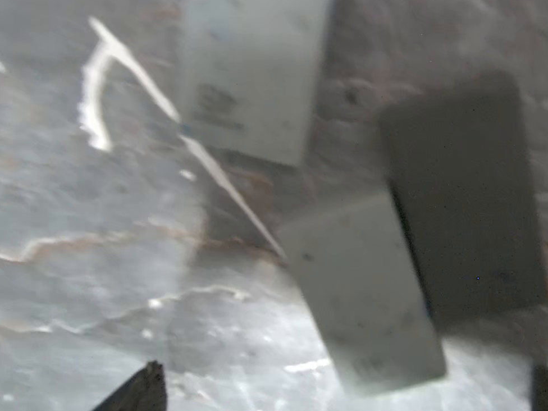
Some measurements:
Q1. depth from camera for the point at [414, 377]
(A) 4 centimetres
(B) 1 centimetre
(C) 2 centimetres
(D) 9 centimetres
A1. (D) 9 centimetres

Q2. what's the real distance the point at [160, 108] to the point at [232, 193]
(A) 6 centimetres
(B) 4 centimetres
(C) 2 centimetres
A2. (C) 2 centimetres

Q3. The point at [419, 294] — depth?
(A) 8 centimetres
(B) 13 centimetres
A3. (A) 8 centimetres

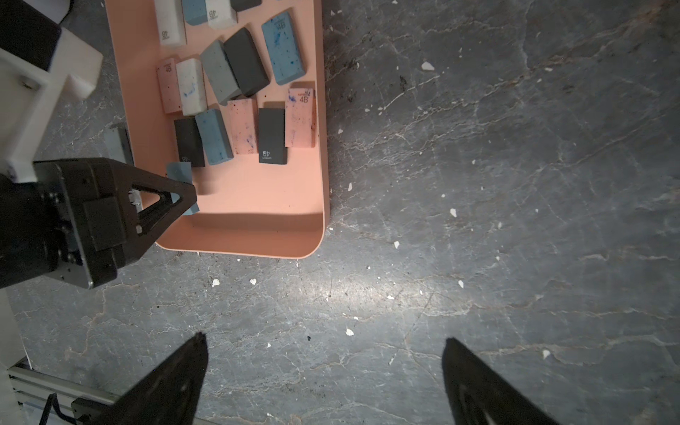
Q4. depth from camera for the point at [498, 350]
(A) 20 centimetres
(B) 34 centimetres
A4. (A) 20 centimetres

Q5. what's the real distance the point at [78, 350] to the point at [457, 392]
(A) 57 centimetres
(B) 256 centimetres
(C) 27 centimetres
(D) 120 centimetres
A5. (A) 57 centimetres

Q6. The point at [374, 200] — depth?
(A) 10 centimetres
(B) 21 centimetres
A6. (B) 21 centimetres

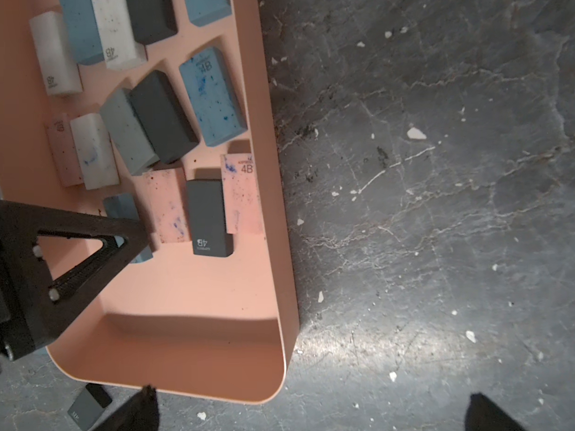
Q7. depth from camera for the point at [510, 412]
(A) 16 centimetres
(B) 10 centimetres
(C) 26 centimetres
(D) 41 centimetres
A7. (A) 16 centimetres

Q8. what's the real distance the point at [67, 258] to the point at [336, 196]
(A) 20 centimetres
(B) 10 centimetres
A8. (A) 20 centimetres

Q9. The point at [336, 196] — depth?
(A) 18 centimetres
(B) 30 centimetres
A9. (A) 18 centimetres

